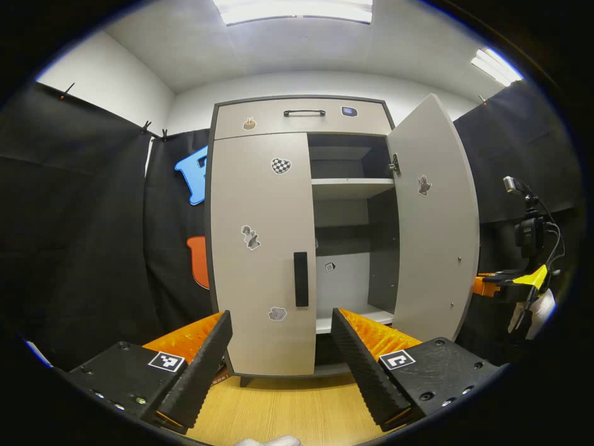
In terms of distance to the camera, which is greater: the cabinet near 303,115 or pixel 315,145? pixel 315,145
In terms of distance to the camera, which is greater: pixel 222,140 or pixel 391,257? pixel 391,257
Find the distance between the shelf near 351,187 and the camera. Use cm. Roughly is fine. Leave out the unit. 21
